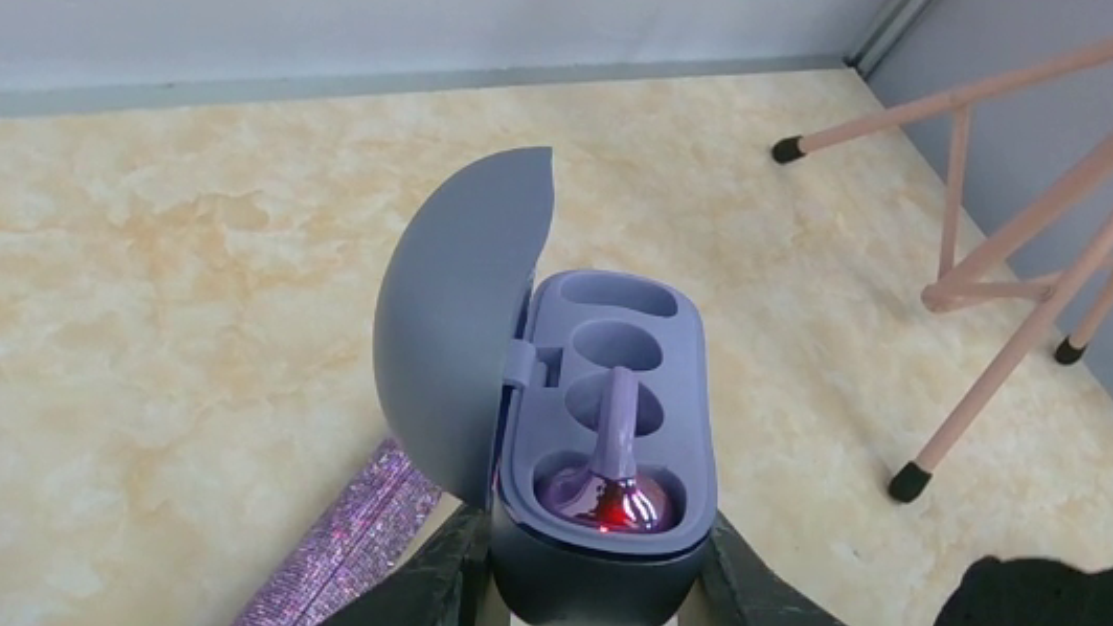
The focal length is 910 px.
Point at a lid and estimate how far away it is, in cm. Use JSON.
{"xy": [455, 287], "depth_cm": 11.2}
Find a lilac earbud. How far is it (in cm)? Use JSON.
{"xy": [597, 493], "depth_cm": 10.7}
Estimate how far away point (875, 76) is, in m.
0.94
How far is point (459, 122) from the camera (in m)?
0.61
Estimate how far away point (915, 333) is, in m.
0.71
